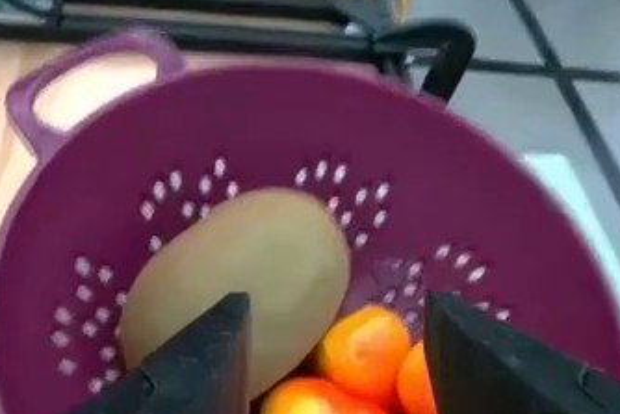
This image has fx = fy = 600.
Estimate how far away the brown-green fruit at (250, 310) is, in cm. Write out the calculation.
Physical size ~ 4.7 cm
Opposite edges: (177, 237), (299, 360)
Size in pixels = sqrt((299 - 177)**2 + (360 - 237)**2) = 173 px
Distance from the camera = focal length * physical size / size in pixels = 600 * 4.7 / 173 = 16.3 cm
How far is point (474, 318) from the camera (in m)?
0.092
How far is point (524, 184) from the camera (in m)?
0.172
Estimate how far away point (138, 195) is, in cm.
17.4
